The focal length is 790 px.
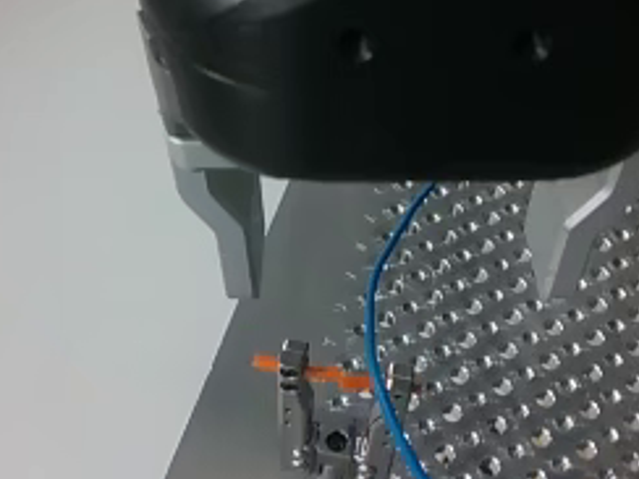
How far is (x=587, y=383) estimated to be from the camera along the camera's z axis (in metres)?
0.370

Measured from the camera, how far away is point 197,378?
36.8 centimetres

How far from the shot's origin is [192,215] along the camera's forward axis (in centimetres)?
43.0

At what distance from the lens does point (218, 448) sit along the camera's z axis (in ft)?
1.131

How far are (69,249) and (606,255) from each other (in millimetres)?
280

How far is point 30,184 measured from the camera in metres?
0.443

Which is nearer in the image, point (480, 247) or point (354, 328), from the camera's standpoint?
point (354, 328)

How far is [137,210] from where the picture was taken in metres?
0.433

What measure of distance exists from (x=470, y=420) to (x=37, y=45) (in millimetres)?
363

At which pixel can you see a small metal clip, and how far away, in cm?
(302, 404), 20.0 cm

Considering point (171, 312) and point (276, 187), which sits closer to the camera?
point (171, 312)

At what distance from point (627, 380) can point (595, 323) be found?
3.2 cm

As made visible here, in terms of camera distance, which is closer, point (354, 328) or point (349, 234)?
point (354, 328)

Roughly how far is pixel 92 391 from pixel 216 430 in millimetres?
61

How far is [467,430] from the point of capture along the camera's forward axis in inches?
13.90

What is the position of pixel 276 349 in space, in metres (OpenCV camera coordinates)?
(-0.020, 0.052, 0.375)

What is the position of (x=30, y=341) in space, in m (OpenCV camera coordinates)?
(-0.136, 0.048, 0.380)

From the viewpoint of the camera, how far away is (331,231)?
41.9 cm
